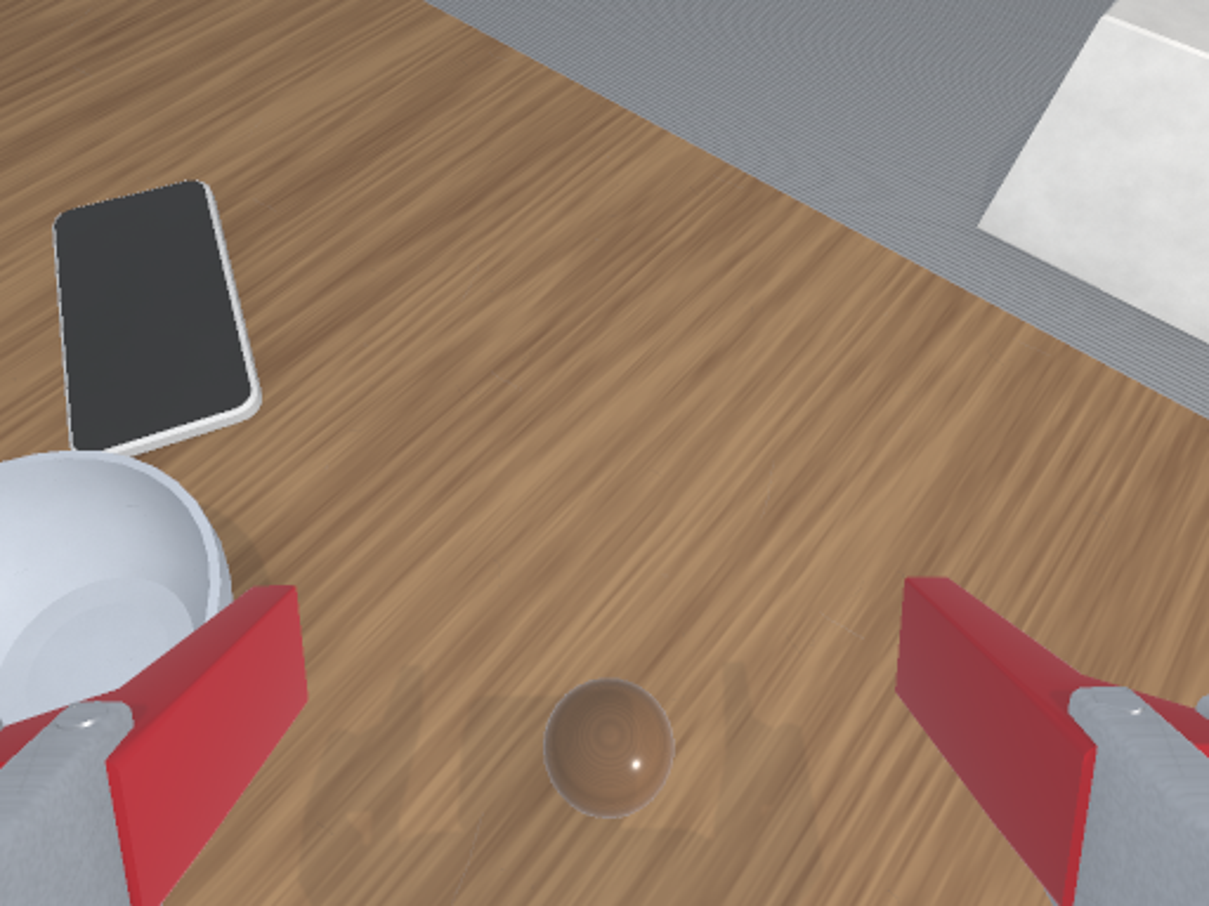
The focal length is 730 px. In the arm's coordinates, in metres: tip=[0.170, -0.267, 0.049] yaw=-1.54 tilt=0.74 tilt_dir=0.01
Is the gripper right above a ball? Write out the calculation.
Ball: pixel (608, 749)
Spot straight below the gripper: (597, 739)
Error right in the image: about 0.003 m
Error up in the image: about -0.003 m
Image right, in the arm's axes = (cos(yaw), sin(yaw)) = (cos(-1.54), sin(-1.54)) = (0.031, -1.000)
Image up, in the arm's axes = (-sin(yaw), cos(yaw)) = (1.000, 0.031)
Move = error right * image right + error up * image up = 0.003 * (0.031, -1.000) + (-0.003) * (1.000, 0.031) = (-0.003, -0.003) m
Target = tip + move = (0.170, -0.267) + (-0.003, -0.003) = (0.167, -0.270) m
Length of the move = sqrt((-0.003)^2 + (-0.003)^2) = 0.004 m
Lined up (within 0.02 m)? 0.004 < 0.02, so yes
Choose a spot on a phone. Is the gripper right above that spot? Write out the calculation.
Phone: pixel (149, 322)
Spot straight below the gripper: (597, 739)
Error right in the image: about -0.193 m
Error up in the image: about 0.178 m
Image right, in the arm's axes = (cos(yaw), sin(yaw)) = (cos(-1.54), sin(-1.54)) = (0.031, -1.000)
Image up, in the arm's axes = (-sin(yaw), cos(yaw)) = (1.000, 0.031)
Move = error right * image right + error up * image up = -0.193 * (0.031, -1.000) + 0.178 * (1.000, 0.031) = (0.172, 0.199) m
Target = tip + move = (0.170, -0.267) + (0.172, 0.199) = (0.342, -0.068) m
Length of the move = sqrt(0.172^2 + 0.199^2) = 0.263 m
Lined up (within 0.02 m)? 0.263 >= 0.02, so no
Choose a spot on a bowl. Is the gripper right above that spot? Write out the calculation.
Bowl: pixel (95, 576)
Spot straight below the gripper: (597, 739)
Error right in the image: about -0.178 m
Error up in the image: about 0.062 m
Image right, in the arm's axes = (cos(yaw), sin(yaw)) = (cos(-1.54), sin(-1.54)) = (0.031, -1.000)
Image up, in the arm's axes = (-sin(yaw), cos(yaw)) = (1.000, 0.031)
Move = error right * image right + error up * image up = -0.178 * (0.031, -1.000) + 0.062 * (1.000, 0.031) = (0.056, 0.180) m
Target = tip + move = (0.170, -0.267) + (0.056, 0.180) = (0.226, -0.087) m
Length of the move = sqrt(0.056^2 + 0.180^2) = 0.189 m
Lined up (within 0.02 m)? 0.189 >= 0.02, so no
